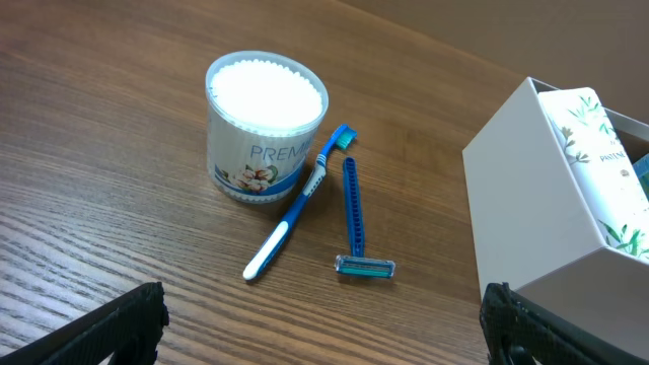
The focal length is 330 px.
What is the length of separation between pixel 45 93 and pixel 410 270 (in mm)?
324

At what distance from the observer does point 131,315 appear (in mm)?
79

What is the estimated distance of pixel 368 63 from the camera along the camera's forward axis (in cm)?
44.0

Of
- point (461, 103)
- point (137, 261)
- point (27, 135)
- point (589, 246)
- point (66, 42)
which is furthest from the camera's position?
point (461, 103)

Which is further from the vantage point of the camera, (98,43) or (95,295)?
(98,43)

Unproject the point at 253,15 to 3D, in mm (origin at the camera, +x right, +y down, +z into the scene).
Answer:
(-94, -221, 431)

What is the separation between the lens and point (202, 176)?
0.256 meters

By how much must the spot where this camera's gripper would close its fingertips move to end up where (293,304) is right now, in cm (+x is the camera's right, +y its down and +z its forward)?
(-1.9, 4.6, 12.1)

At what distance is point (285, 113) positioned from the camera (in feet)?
0.686

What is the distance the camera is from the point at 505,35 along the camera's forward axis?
0.539 m

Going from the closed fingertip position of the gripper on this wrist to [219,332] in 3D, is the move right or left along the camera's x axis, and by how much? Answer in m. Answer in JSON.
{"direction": "left", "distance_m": 0.061}

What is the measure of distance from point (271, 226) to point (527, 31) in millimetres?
541

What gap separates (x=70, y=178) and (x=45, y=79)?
11.1 cm

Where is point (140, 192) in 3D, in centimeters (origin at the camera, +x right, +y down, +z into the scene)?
(-13.1, 0.6, 23.3)

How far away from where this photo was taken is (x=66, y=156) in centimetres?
23.4

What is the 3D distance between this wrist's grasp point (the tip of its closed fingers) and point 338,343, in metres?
0.133

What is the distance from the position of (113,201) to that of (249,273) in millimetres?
107

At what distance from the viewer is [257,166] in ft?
0.716

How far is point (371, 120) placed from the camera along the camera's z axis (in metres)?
0.363

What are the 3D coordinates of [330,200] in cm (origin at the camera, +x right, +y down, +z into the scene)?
(0.4, 1.4, 27.8)

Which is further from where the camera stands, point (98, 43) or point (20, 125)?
point (98, 43)

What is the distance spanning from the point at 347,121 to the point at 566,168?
198 mm

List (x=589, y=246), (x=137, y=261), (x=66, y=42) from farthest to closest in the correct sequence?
(x=66, y=42) → (x=137, y=261) → (x=589, y=246)

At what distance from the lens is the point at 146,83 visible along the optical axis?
30.1cm

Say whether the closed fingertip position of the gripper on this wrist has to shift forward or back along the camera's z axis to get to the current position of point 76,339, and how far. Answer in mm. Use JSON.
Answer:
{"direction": "back", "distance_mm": 32}

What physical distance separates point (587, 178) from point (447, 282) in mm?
140
